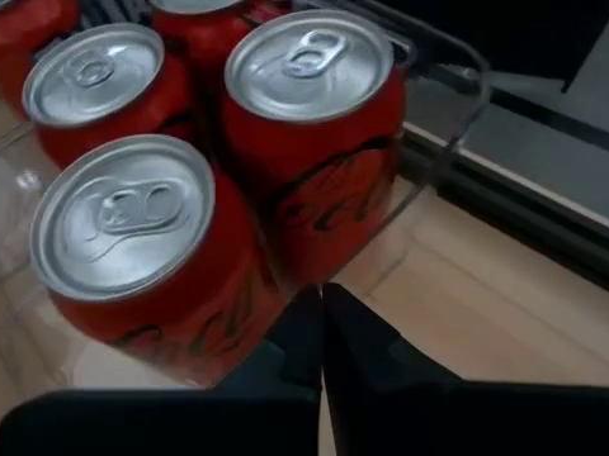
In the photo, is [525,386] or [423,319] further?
[423,319]

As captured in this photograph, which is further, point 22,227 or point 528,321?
point 22,227

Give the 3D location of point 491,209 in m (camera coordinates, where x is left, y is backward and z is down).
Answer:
(-0.105, -0.241, -0.010)

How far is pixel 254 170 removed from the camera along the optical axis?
0.464ft

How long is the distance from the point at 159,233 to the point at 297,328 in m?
0.054

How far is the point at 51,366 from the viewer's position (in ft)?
0.724

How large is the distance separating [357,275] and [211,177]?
0.450 feet

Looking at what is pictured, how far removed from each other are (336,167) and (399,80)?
3.7cm

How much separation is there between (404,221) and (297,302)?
0.169m

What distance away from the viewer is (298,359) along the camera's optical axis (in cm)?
6.6

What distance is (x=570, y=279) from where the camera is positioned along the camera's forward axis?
0.731 feet

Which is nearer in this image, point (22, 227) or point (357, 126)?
point (357, 126)

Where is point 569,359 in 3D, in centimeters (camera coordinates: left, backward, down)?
(-12.4, -20.2, 6.2)

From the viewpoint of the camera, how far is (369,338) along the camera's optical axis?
74mm

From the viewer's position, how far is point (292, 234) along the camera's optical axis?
160 millimetres

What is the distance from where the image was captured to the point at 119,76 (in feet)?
0.484

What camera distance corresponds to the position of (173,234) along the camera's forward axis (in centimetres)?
11.0

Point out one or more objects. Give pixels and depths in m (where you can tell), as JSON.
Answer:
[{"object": "clear tray walls", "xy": [457, 89]}, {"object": "red cans", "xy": [140, 241], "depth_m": 0.110}]
